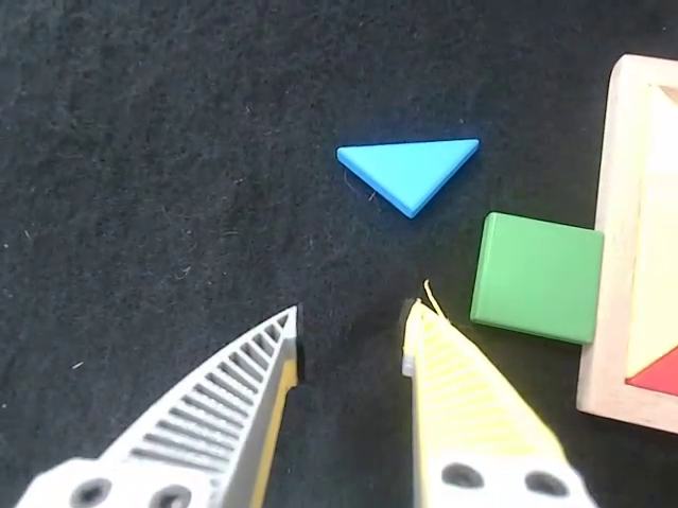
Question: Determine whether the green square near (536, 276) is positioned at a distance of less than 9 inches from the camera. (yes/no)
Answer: yes

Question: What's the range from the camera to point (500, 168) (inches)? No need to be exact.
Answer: 7 inches

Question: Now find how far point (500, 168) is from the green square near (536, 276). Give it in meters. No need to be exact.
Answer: 0.04 meters

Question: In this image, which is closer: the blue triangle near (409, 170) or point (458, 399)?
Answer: point (458, 399)

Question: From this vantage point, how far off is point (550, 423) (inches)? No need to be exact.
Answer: 6 inches

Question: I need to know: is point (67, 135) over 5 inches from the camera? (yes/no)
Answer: yes

